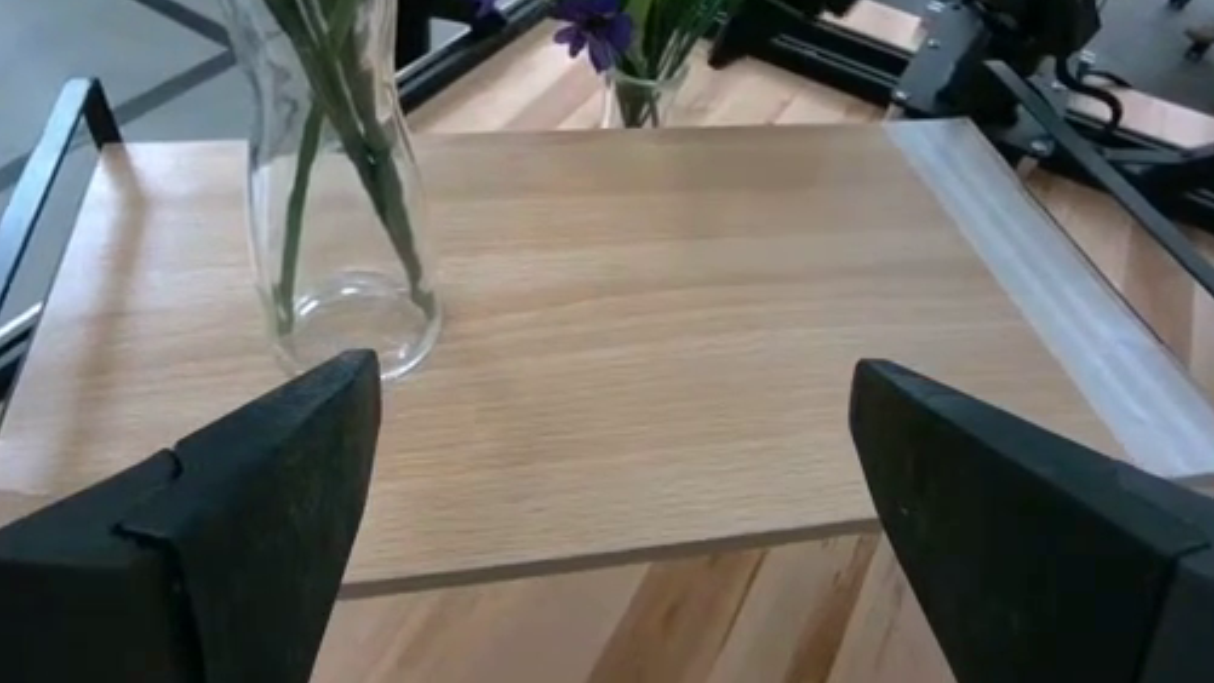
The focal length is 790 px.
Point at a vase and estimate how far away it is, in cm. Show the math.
Pixel: (640, 98)
Opposite edges: (604, 96), (677, 96)
Span in pixels = 677 − 604 = 73 px
Real span ≈ 3.8 cm
Depth = focal length × real span / span in pixels = 790 × 3.8 / 73 = 41.1 cm
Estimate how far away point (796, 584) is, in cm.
37.5
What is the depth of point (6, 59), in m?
2.02
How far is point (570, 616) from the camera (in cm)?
35.4
